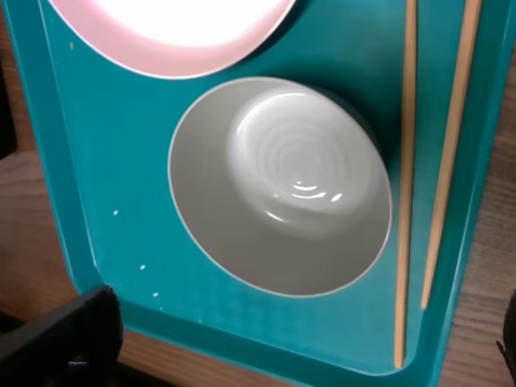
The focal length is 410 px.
Prompt: In order to align with the chopsticks, should the arm translate left or right?
Response: right

Prompt: distance left right from fingers to the small bowl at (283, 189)? No need to be exact.
Response: left by 2 centimeters

Prompt: What's the remaining forward stroke to the small bowl? No need to be exact.
Response: ~15 centimeters

Prompt: How far in front of the end effector tip, along its axis, is the chopsticks? No need to be exact.
Response: ~13 centimeters

